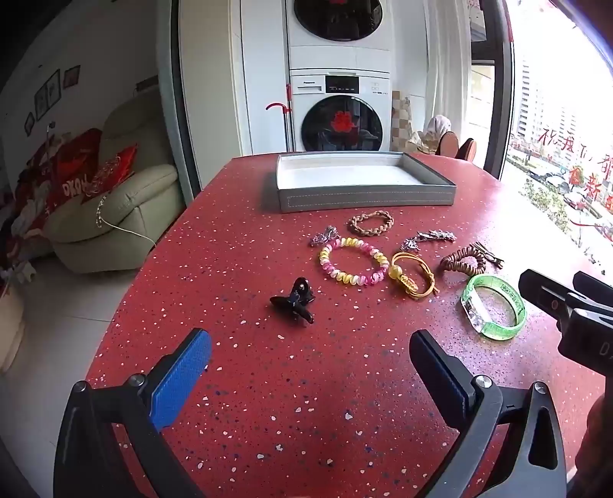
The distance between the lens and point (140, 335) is 17.7cm.
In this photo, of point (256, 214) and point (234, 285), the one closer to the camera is point (234, 285).
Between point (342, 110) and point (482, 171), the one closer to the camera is point (482, 171).
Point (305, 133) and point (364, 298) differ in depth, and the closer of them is point (364, 298).
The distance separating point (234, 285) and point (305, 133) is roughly 130.6cm.
